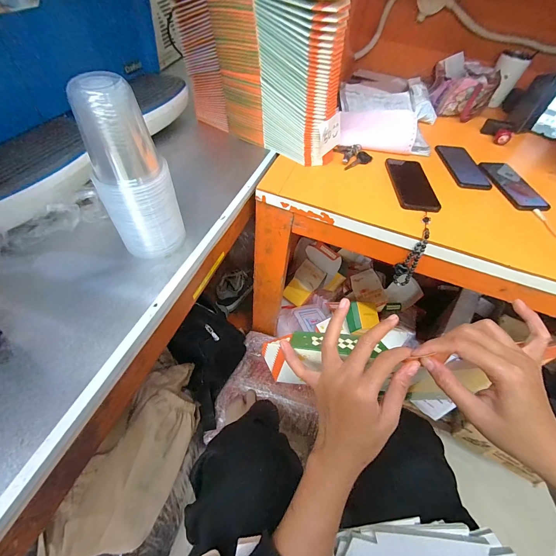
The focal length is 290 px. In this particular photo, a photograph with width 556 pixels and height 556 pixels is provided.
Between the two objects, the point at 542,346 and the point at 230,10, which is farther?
the point at 230,10

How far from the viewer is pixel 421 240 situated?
1.648 ft

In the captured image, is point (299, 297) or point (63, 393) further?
point (299, 297)

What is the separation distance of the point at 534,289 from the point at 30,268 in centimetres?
79.1

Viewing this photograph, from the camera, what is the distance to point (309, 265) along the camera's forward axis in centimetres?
119.2

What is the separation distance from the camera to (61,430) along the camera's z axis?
279 mm

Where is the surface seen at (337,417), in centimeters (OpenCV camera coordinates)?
(5.4, 12.6, 26.1)

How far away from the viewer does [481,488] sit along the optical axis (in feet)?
1.14

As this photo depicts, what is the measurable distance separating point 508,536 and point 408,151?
670 millimetres

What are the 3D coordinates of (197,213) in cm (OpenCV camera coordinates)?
(-14.1, -11.3, 50.3)

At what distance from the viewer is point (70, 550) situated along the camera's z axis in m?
0.45

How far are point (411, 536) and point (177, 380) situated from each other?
50.4cm

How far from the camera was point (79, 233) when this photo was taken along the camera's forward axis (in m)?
0.45

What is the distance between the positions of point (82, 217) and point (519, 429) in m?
0.59

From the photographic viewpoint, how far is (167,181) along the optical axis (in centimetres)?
39.0

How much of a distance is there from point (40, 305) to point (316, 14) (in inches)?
21.68

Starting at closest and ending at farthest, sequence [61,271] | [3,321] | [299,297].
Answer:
1. [3,321]
2. [61,271]
3. [299,297]

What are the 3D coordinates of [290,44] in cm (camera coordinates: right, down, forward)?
(2.1, -37.2, 45.9)

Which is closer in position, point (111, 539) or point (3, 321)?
point (3, 321)

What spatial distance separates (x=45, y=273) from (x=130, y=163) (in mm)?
206

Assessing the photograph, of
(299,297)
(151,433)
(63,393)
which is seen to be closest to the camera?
(63,393)

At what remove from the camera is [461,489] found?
357mm

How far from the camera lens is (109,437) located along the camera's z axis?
0.53 meters
